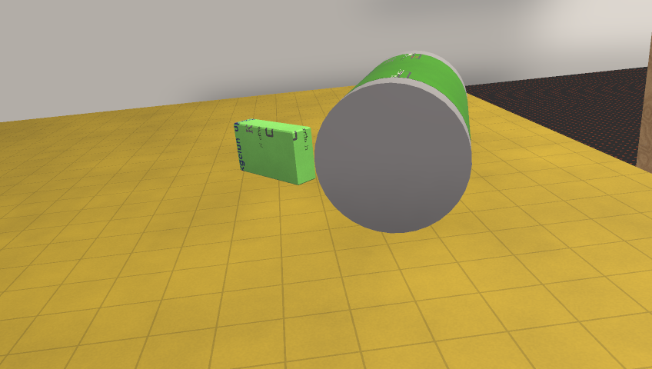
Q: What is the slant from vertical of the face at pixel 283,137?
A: 0°.
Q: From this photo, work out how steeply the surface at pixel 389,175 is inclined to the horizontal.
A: 90°.
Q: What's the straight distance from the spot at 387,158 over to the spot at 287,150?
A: 97 mm.
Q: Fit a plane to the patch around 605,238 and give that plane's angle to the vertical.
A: 90°.
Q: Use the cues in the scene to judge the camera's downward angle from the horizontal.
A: 19°.
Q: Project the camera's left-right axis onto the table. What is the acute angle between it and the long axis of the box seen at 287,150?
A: 45°.
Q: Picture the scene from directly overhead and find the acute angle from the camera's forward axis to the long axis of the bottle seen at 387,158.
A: 15°.
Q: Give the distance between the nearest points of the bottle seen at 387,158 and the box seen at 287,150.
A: 23 mm.
